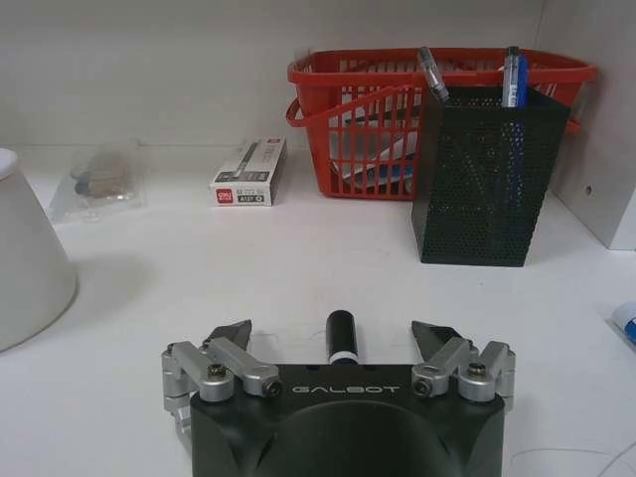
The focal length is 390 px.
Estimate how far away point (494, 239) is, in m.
0.264
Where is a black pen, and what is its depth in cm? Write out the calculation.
Location: (341, 338)
Edges: (326, 336), (355, 336)
Span in the image = 355 − 326 = 29 px
Physical span ≈ 1.5 cm
Distance from the camera = focal length × physical span ÷ span in the image = 390 × 1.5 ÷ 29 = 20.2 cm
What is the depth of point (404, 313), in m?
0.235
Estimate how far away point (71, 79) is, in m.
0.507
